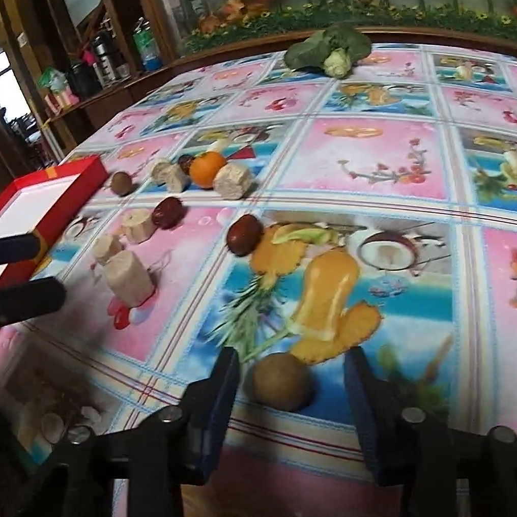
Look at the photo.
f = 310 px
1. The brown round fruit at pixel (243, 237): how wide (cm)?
Something like 2.6 centimetres.
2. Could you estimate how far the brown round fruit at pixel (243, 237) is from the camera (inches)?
7.1 inches.
